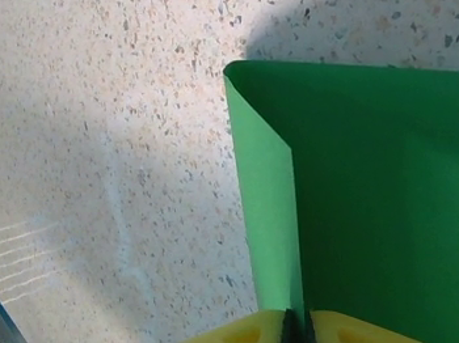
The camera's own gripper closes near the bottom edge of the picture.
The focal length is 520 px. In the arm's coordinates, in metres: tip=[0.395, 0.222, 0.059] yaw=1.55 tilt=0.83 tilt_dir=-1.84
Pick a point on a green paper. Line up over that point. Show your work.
Green paper: at (391, 181)
Where the gripper would land: (439, 249)
Error right in the picture ≈ -0.014 m
Error up in the picture ≈ 0.014 m
Picture right, in the arm's axes = (cos(yaw), sin(yaw)) = (cos(1.55), sin(1.55)) = (0.021, 1.000)
Picture up, in the arm's axes = (-sin(yaw), cos(yaw)) = (-1.000, 0.021)
Move = error right × picture right + error up × picture up = -0.014 × (0.021, 1.000) + 0.014 × (-1.000, 0.021) = (-0.014, -0.014) m
Goal = tip + move = (0.395, 0.222) + (-0.014, -0.014) = (0.381, 0.208) m
Length of the move = √((-0.014)² + (-0.014)²) = 0.01980 m
Lined up before the move (within 0.02 m)? 0.01980 < 0.02, so yes
